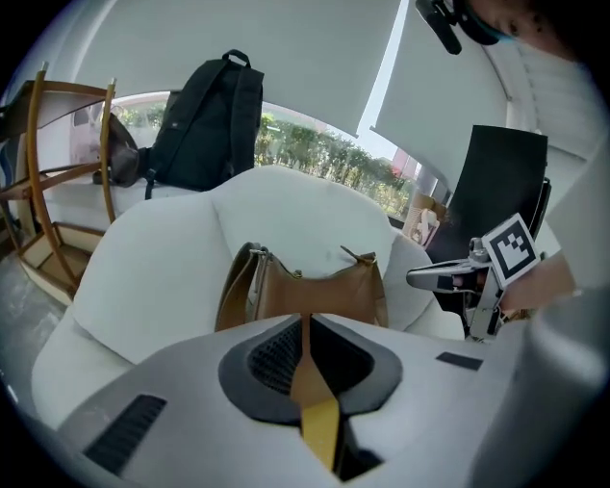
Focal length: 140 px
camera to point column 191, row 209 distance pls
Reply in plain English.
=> 186 millimetres or so.
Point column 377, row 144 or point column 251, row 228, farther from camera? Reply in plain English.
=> Point column 377, row 144 is the more distant one.
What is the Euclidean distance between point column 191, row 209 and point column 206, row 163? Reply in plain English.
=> Around 265 millimetres, point to point.
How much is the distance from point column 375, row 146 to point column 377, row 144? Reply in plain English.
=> 27 millimetres or so.
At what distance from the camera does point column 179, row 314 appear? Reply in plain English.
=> Approximately 136 millimetres.
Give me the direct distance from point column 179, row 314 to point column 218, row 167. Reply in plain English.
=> I'd say 391 millimetres.
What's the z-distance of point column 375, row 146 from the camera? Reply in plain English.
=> It's 631 millimetres away.
